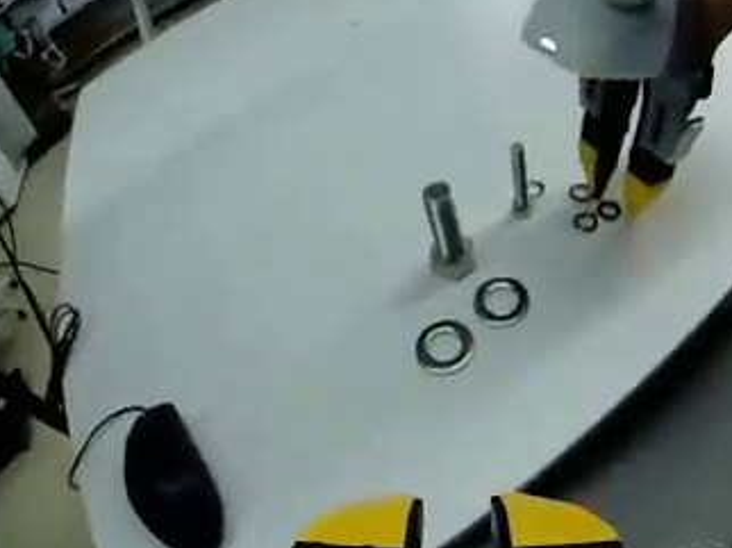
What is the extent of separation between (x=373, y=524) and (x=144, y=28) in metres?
3.674

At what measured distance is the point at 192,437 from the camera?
0.313m

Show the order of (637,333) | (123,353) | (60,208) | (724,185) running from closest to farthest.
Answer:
(637,333) < (724,185) < (123,353) < (60,208)

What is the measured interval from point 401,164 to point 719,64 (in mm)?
366

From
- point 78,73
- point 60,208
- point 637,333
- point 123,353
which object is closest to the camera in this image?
point 637,333

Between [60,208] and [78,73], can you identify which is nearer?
[60,208]

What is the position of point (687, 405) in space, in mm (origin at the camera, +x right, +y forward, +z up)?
(183, 224, -77)

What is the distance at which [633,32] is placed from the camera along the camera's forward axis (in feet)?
0.559

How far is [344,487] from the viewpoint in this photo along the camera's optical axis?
0.854 ft

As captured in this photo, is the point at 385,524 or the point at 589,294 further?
the point at 589,294

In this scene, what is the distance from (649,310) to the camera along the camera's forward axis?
0.852ft

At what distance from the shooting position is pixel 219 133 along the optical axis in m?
0.556

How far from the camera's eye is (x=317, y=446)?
0.923 feet

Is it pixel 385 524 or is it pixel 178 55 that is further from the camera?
pixel 178 55

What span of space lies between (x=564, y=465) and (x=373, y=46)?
21.06 inches

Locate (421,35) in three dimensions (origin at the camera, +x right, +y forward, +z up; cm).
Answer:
(6.2, 55.9, 30.5)

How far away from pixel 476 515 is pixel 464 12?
600 mm

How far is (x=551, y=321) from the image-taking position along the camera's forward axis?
27.9cm

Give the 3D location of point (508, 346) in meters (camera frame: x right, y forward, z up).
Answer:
(0.085, 0.279, -0.044)

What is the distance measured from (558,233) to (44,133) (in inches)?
176.20

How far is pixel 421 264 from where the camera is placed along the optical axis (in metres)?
0.337

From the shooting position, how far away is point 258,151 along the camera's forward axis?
49.8 cm

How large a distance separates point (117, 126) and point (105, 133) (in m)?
0.027
